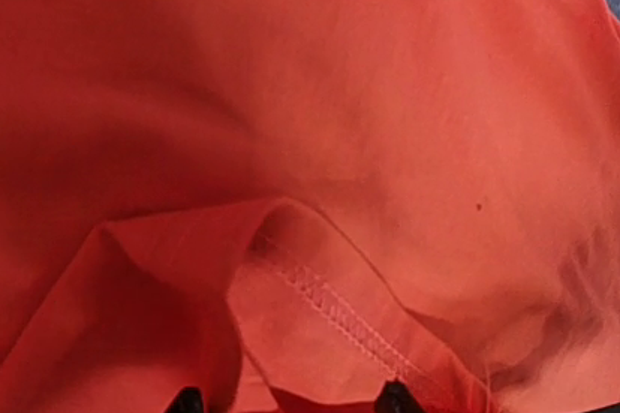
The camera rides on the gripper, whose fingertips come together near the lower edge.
Would you say the orange fabric near x=231, y=84 is less than 3.1 centimetres from the gripper's fingertips? Yes or no?
no
